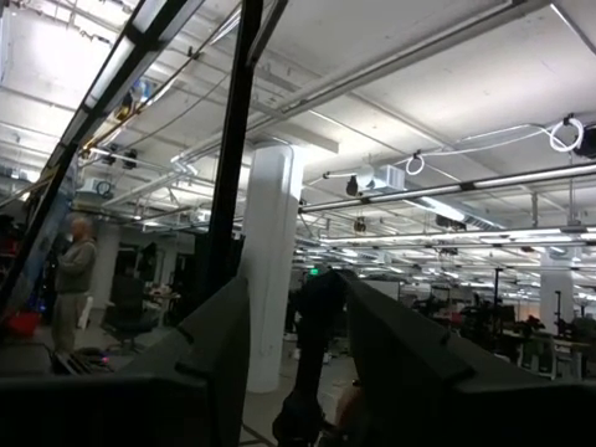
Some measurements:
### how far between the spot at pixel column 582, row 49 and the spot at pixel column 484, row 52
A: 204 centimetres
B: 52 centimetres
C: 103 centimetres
B

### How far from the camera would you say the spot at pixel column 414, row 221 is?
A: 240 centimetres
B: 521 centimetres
B

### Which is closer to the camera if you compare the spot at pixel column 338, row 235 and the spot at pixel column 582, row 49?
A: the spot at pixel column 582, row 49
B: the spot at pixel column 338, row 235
A

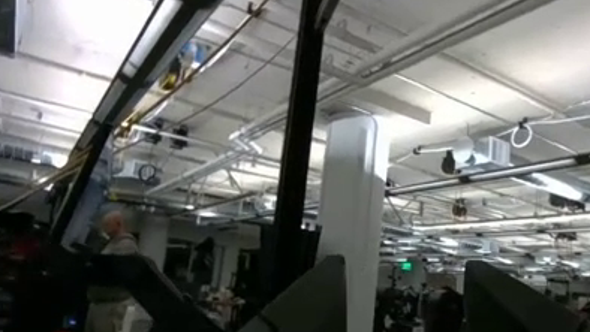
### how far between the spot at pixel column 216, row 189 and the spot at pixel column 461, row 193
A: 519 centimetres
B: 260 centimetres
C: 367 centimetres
B

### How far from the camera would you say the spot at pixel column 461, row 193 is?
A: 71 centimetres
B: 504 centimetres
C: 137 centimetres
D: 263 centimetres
B

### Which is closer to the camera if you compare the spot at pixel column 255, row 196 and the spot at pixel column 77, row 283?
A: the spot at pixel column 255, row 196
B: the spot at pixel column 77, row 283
B

